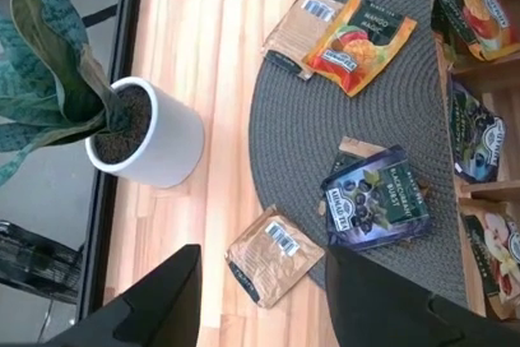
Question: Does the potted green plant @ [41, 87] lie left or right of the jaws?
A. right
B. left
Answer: B.

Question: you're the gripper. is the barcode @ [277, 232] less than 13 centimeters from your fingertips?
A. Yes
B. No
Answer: B.

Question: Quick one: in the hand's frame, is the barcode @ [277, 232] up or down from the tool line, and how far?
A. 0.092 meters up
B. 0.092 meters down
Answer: B.

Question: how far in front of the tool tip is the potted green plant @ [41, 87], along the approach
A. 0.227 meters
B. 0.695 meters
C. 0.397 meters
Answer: A.

